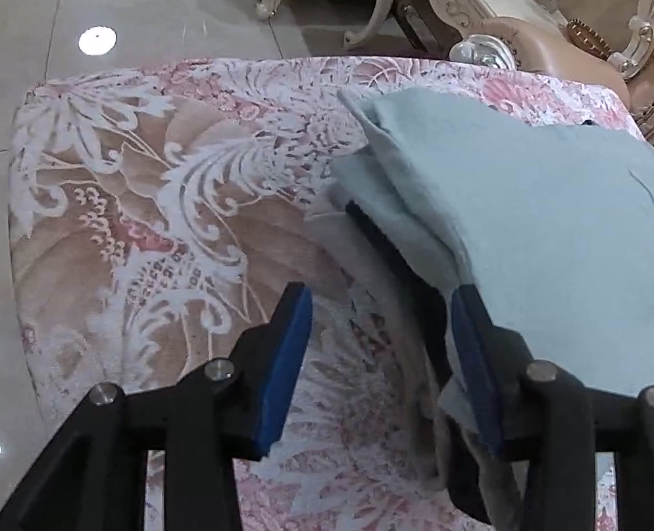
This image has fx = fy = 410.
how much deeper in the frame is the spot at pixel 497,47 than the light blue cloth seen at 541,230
369 millimetres
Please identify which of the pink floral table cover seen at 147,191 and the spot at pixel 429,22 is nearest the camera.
the pink floral table cover seen at 147,191
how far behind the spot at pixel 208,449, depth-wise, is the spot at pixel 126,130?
128 millimetres
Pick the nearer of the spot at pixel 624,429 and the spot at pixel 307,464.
the spot at pixel 624,429
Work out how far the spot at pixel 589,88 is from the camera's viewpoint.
461 millimetres
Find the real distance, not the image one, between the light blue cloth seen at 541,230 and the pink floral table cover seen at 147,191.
200 millimetres
